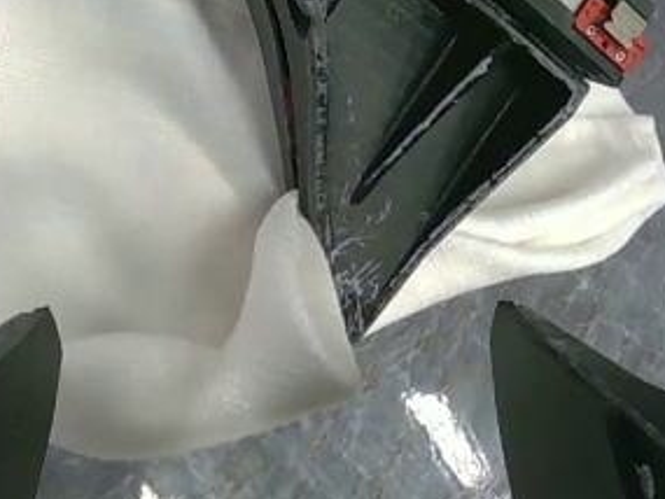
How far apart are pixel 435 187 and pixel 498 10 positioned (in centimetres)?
4.4

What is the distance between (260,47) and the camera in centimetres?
20.8

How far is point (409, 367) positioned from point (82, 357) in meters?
0.09

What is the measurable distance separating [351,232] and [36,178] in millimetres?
71

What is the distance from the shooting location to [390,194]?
0.679ft

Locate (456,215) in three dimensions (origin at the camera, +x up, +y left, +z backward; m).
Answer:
(0.008, -0.028, -0.212)

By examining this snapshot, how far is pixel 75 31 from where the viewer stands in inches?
8.10

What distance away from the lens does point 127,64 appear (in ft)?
0.69

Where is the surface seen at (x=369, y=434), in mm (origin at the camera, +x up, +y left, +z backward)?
(-47, -9, -234)

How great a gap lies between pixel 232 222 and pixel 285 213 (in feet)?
0.05

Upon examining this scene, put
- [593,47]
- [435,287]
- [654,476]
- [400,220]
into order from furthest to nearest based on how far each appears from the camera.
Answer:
[435,287] → [400,220] → [593,47] → [654,476]

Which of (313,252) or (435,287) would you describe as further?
(435,287)

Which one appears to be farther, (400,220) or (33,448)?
(400,220)

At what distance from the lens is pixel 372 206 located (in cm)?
20.6

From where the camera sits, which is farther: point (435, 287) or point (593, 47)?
point (435, 287)

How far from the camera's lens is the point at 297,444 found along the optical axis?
222 mm

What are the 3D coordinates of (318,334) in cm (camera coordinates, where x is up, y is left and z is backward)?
(-1.8, 0.3, -19.5)

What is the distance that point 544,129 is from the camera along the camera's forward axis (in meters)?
0.20

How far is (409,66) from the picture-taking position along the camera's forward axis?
197 mm

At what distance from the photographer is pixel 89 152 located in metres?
0.20

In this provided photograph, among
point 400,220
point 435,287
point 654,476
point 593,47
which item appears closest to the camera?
point 654,476

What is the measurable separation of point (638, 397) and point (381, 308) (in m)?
0.12

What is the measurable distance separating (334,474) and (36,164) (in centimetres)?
10.3
